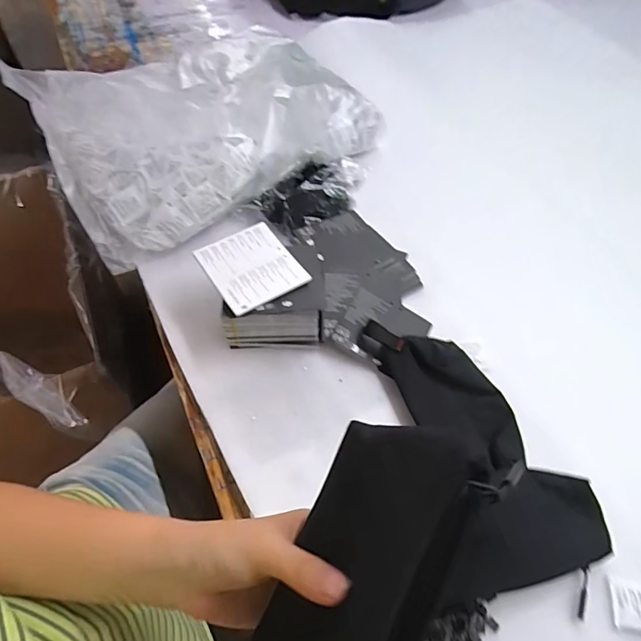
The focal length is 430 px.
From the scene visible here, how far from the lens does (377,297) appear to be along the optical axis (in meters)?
0.506

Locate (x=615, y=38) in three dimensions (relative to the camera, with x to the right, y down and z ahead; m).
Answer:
(0.823, -0.786, 1.204)

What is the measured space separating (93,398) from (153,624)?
0.495m

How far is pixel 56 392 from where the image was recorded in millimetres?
621

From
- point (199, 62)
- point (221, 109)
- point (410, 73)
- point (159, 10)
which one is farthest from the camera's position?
point (410, 73)

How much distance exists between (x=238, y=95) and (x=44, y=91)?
0.918ft

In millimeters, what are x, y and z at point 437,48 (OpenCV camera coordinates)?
(309, -719, 1139)

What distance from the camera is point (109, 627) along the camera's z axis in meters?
0.297

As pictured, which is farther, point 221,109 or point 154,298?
point 221,109

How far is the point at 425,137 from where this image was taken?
1.357 meters

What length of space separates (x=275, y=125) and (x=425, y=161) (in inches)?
37.49

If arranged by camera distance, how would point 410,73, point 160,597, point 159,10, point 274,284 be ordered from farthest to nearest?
1. point 410,73
2. point 159,10
3. point 274,284
4. point 160,597

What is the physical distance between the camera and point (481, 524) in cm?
35.3

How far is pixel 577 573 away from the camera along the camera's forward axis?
374 millimetres

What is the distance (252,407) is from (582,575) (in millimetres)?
340

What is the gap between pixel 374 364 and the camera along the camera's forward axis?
474 millimetres

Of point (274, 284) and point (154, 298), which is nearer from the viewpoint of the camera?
point (274, 284)

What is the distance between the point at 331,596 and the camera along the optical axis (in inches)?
7.86

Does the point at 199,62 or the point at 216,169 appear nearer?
the point at 216,169

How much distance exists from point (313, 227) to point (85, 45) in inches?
27.19

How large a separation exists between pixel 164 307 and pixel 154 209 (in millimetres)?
125

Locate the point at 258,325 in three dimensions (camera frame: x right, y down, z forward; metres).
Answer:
(-0.065, 0.005, 0.447)

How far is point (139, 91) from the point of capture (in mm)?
574
